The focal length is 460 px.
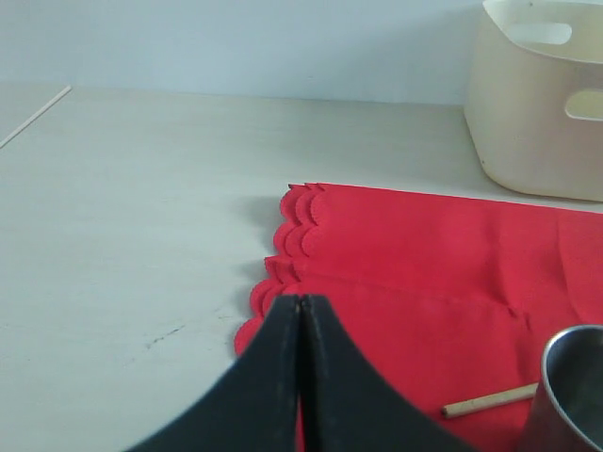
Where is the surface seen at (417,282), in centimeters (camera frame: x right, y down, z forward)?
(10.1, 6.7, 39.7)

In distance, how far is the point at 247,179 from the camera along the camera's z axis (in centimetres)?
55.1

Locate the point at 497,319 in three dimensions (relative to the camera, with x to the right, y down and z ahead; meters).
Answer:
(0.154, 0.090, 0.366)

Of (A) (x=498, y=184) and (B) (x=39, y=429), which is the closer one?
(B) (x=39, y=429)

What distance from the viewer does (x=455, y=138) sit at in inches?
24.66

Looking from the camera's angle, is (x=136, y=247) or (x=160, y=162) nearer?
(x=136, y=247)

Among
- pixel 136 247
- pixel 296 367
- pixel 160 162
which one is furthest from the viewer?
pixel 160 162

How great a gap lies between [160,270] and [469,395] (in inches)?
10.78

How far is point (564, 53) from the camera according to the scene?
2.117ft

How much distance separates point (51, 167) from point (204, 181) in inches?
7.75

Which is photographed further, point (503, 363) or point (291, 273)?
point (291, 273)

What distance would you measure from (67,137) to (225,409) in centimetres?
66.3

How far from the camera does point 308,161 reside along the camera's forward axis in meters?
0.582

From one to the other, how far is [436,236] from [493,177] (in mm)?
149

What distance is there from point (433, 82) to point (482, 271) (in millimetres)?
382

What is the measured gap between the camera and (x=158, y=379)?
33.6cm

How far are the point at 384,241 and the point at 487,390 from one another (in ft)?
0.505

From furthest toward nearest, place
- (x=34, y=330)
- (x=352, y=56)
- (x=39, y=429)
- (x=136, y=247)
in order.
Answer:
(x=352, y=56)
(x=136, y=247)
(x=34, y=330)
(x=39, y=429)

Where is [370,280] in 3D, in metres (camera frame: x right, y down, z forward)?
(0.061, 0.065, 0.400)

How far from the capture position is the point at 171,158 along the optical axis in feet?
1.940

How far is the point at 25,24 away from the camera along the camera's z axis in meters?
0.735

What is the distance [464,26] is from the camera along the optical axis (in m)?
0.645

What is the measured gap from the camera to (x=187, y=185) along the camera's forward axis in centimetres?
54.0
